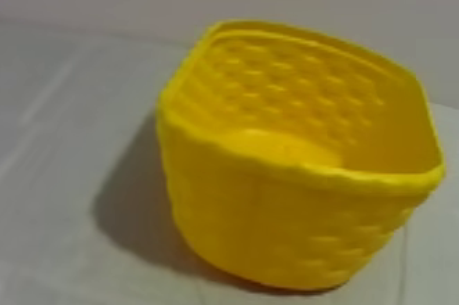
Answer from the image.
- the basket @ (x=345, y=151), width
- That'd be about 17.2 cm.
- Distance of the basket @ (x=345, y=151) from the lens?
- I'd estimate 51.7 cm.
